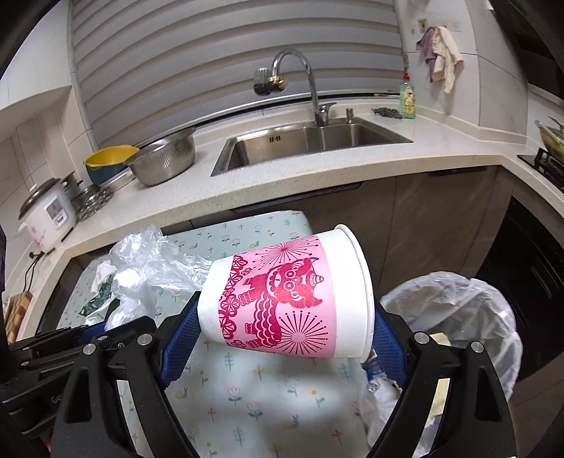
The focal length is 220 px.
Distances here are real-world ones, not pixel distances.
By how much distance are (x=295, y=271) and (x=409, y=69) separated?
125.2 centimetres

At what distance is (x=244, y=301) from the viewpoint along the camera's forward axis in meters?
0.098

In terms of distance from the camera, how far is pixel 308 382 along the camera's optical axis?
196mm

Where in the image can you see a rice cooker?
[46, 215]

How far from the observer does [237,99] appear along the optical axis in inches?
32.16

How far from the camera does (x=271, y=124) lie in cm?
85.7

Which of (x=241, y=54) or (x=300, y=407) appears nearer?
(x=300, y=407)

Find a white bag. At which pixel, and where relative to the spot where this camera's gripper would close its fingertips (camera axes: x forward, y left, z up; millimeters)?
[458,317], offset (118, -278, -92)

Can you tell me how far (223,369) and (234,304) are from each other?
0.183 metres

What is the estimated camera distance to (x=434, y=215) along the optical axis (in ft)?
1.846

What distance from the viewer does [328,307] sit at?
0.297ft

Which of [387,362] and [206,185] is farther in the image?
[206,185]

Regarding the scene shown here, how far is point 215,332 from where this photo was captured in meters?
0.099

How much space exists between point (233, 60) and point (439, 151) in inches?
33.78

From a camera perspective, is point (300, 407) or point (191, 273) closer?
point (191, 273)

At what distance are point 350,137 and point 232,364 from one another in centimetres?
87.4

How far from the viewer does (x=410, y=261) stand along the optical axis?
2.235 feet

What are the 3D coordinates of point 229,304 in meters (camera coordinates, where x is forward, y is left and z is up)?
(0.099, 0.026, -0.032)

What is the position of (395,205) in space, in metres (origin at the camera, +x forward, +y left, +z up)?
(0.522, -0.297, 0.082)
